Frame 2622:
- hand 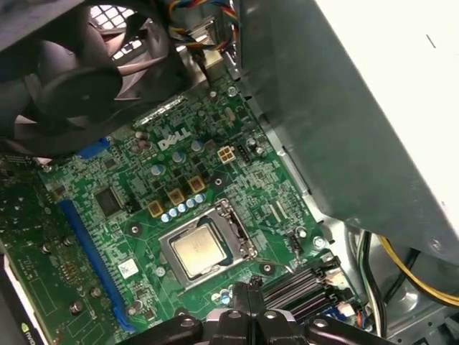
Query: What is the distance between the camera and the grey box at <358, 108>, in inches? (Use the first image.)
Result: 3.4 inches
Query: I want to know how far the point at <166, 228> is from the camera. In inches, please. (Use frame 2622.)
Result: 8.7 inches
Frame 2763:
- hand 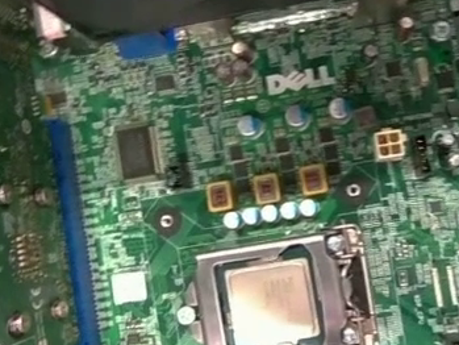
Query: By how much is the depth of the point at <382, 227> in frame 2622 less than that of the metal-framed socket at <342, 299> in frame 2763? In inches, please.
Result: 2.9 inches
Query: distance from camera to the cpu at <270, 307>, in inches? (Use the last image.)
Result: 7.7 inches
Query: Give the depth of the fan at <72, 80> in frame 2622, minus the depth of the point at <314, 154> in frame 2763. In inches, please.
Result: -3.6 inches
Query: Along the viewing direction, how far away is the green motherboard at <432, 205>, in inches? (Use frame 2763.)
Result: 7.6 inches
